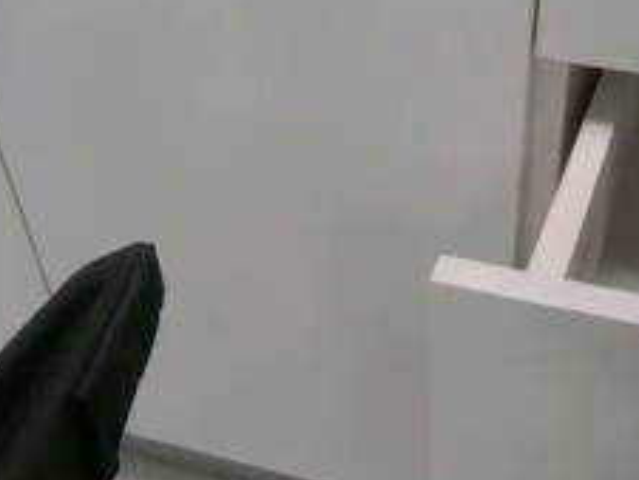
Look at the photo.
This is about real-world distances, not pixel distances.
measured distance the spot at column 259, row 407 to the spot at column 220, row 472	0.182 m.
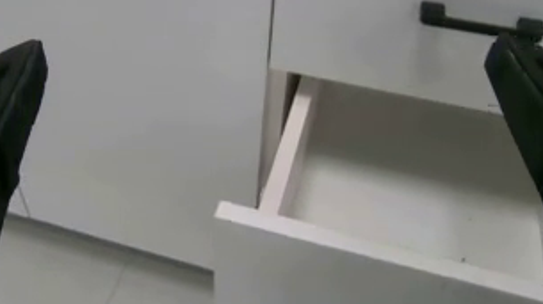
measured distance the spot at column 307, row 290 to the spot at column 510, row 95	0.425 m.
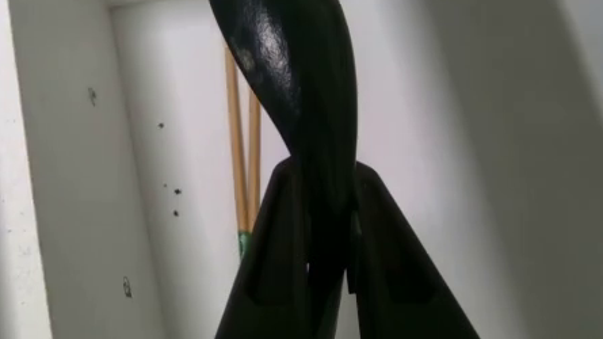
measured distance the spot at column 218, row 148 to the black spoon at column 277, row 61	0.187 m.
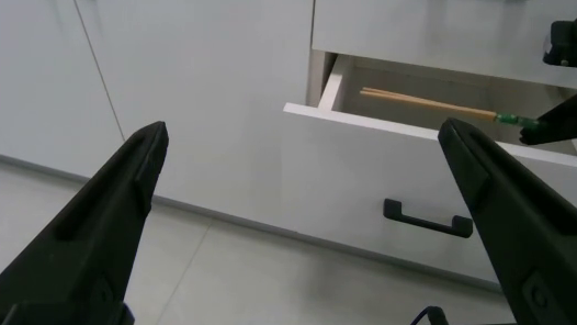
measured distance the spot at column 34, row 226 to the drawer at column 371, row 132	0.886 m.
